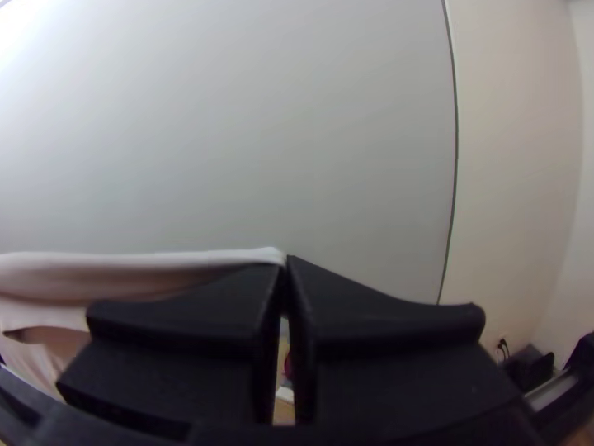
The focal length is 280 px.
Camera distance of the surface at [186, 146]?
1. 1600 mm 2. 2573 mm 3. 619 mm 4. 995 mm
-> 3
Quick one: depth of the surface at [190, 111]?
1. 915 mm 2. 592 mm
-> 2
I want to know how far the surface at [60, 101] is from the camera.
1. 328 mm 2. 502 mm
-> 2
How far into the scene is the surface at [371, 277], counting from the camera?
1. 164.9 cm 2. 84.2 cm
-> 2
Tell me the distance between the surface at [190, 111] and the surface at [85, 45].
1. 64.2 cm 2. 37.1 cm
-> 2
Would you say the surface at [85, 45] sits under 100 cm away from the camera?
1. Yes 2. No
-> 1
